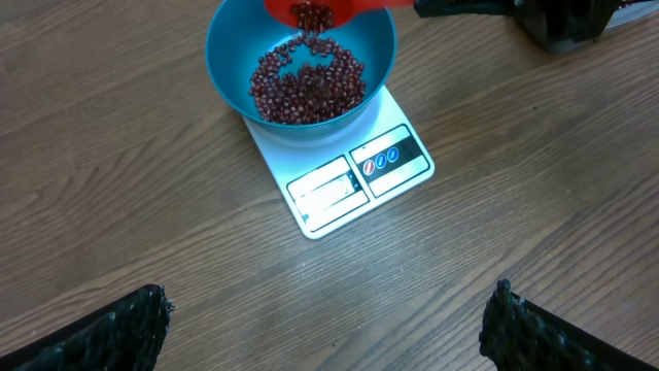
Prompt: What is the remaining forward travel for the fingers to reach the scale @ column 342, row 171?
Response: Around 245mm forward.

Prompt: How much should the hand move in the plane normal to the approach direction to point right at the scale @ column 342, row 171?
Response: Move 12mm to the right and 66mm down.

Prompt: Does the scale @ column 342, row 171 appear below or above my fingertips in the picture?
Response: The scale @ column 342, row 171 appears above the fingertips in the picture.

